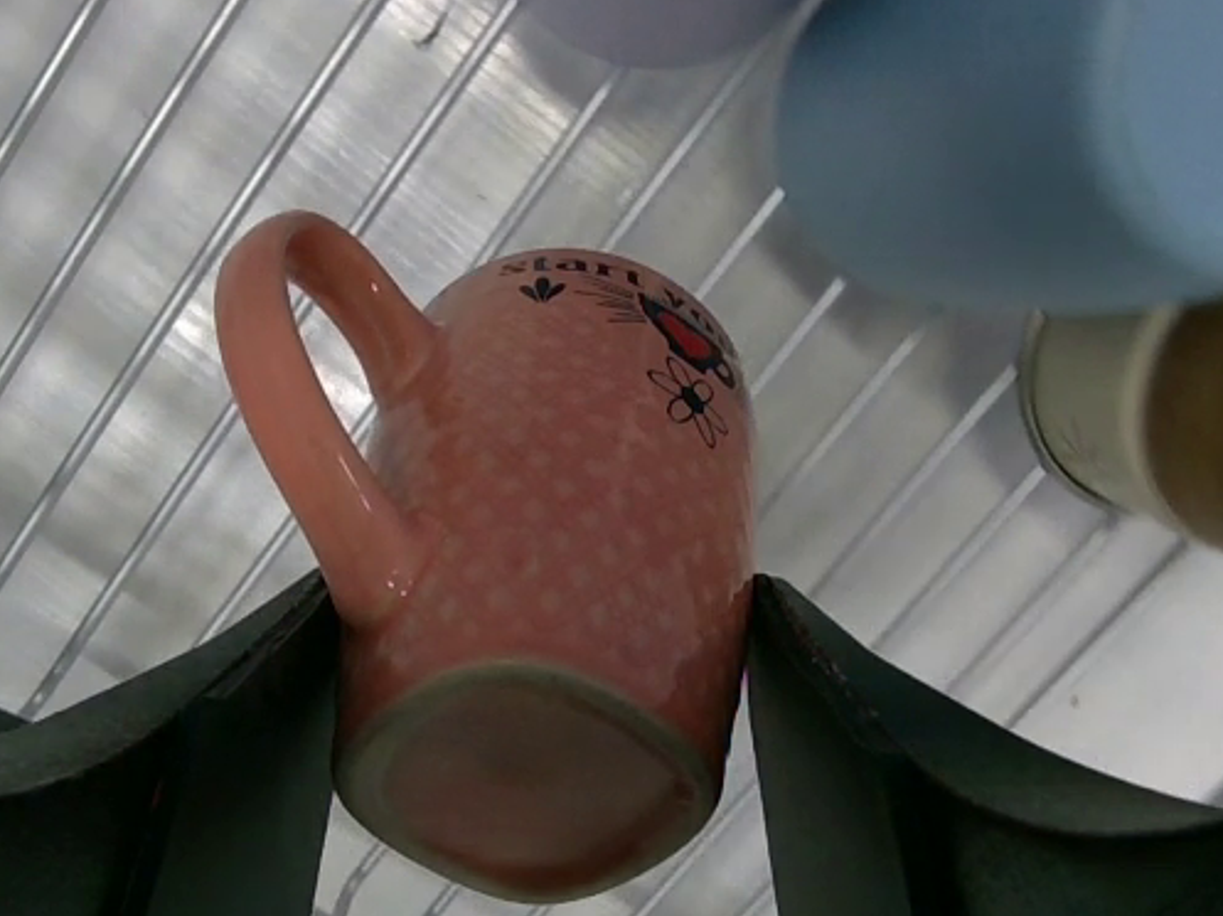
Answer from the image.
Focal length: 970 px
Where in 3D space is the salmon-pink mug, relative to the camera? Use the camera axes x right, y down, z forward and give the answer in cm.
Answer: -0.6, 0.7, 11.4
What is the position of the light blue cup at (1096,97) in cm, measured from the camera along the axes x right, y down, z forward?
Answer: 6.1, -4.6, 11.5
